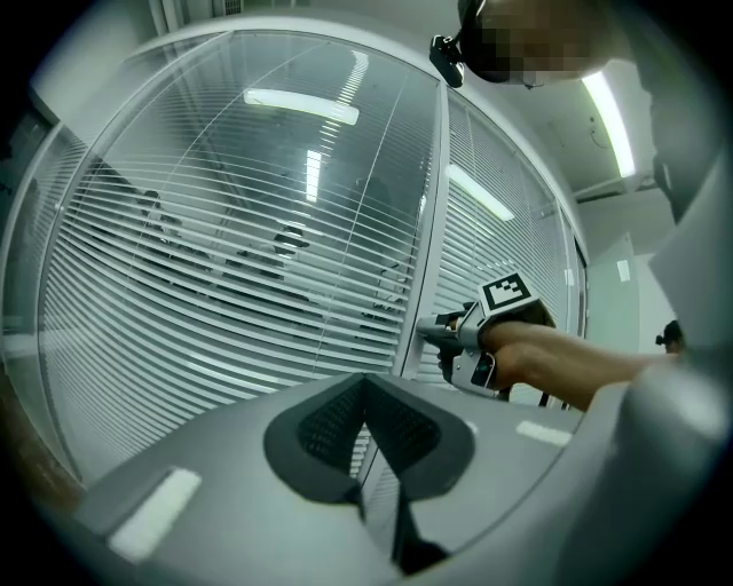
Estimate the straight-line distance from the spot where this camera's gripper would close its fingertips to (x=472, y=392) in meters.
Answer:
0.127

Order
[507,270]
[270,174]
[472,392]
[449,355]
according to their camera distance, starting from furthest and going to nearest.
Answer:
[507,270] → [270,174] → [449,355] → [472,392]

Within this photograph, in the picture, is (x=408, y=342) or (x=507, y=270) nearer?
(x=408, y=342)

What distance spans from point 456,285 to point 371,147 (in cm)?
40.7

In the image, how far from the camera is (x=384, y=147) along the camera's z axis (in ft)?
1.208

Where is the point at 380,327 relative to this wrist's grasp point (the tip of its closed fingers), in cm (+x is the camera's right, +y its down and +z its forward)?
(2.0, 1.9, 22.5)

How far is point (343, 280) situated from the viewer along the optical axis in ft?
1.060

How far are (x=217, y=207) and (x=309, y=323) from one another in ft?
0.936

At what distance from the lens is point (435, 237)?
35.9 cm

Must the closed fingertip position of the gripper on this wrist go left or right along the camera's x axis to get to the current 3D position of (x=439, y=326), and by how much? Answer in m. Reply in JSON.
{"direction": "right", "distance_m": 0.099}

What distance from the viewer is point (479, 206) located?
0.457 meters

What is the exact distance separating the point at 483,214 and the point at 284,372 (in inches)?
26.48

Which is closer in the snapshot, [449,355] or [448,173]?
[449,355]

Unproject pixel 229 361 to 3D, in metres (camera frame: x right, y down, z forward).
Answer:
(-0.240, 0.123, 0.245)

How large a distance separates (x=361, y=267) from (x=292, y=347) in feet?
0.644

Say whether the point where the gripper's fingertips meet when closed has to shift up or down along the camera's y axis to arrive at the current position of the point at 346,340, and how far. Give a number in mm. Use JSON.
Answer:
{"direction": "down", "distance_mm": 39}

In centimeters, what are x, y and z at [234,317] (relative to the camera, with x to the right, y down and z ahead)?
(-22.8, 4.6, 25.4)

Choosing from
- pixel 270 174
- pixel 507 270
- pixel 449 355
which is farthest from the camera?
pixel 507 270

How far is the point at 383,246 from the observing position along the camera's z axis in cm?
35.1

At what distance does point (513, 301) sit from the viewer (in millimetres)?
157

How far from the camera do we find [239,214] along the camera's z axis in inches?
10.35

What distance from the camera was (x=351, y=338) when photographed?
0.320 m

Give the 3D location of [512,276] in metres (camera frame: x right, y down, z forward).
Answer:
(0.186, -0.019, 0.182)

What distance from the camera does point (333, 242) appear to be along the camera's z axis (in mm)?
321

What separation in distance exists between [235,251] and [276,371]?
0.747 feet

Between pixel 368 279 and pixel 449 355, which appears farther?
pixel 368 279

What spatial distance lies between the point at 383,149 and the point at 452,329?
17.55 inches
